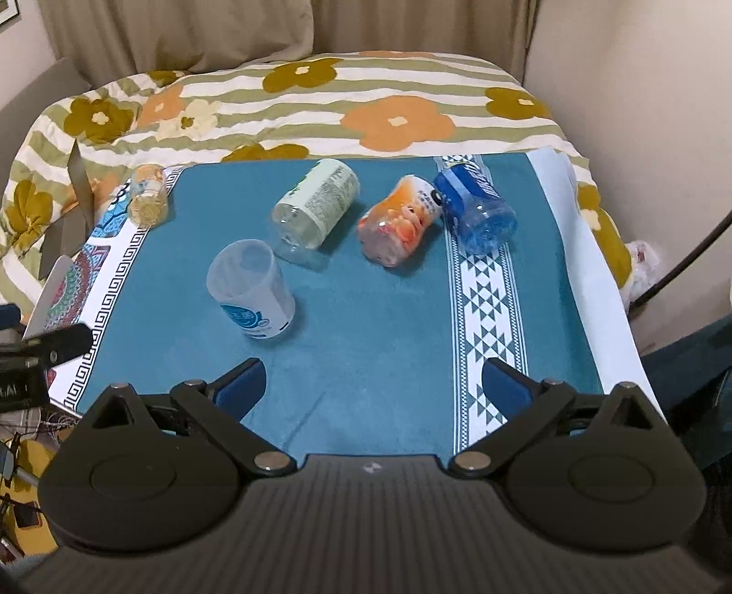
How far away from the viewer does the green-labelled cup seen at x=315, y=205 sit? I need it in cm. 32.2
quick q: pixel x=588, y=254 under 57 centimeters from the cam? yes
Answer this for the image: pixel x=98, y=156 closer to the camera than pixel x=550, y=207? no
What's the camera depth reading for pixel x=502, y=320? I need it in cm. 31.2
